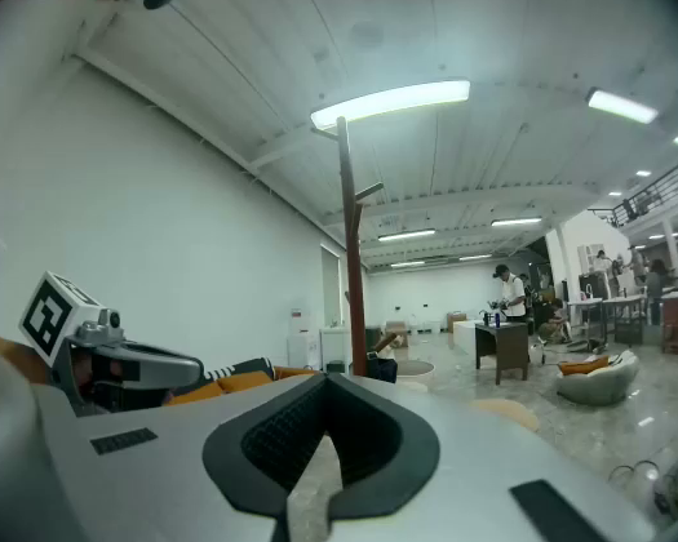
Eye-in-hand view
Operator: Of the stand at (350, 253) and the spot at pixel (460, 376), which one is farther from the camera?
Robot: the spot at pixel (460, 376)
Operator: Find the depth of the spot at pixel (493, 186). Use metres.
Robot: 2.605 metres
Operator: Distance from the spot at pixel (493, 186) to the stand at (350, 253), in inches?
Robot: 141.1 inches
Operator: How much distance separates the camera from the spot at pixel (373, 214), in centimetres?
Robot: 323.7 centimetres
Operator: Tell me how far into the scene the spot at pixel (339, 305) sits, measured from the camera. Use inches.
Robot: 161.0 inches
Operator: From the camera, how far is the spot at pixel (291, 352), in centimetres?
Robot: 228.8 centimetres
